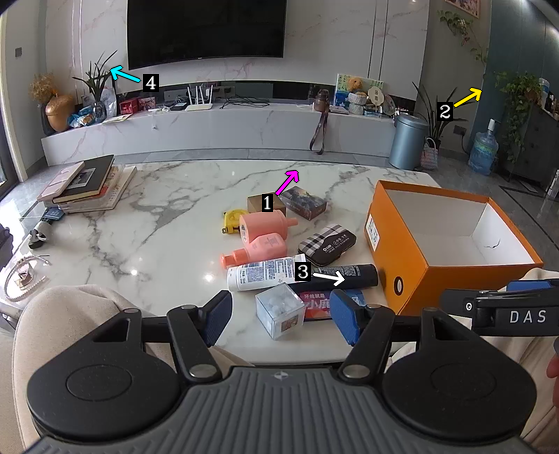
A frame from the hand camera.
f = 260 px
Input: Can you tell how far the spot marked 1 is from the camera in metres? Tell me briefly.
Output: It's about 0.69 metres away.
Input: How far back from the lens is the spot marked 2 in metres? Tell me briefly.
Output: About 1.72 metres.
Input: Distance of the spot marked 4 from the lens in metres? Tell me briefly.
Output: Estimated at 1.52 metres.
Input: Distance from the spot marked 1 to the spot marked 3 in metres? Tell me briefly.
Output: About 0.40 metres.
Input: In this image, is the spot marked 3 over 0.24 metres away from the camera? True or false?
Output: true
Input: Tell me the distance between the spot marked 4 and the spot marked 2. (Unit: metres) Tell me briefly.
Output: Close to 3.37 metres.
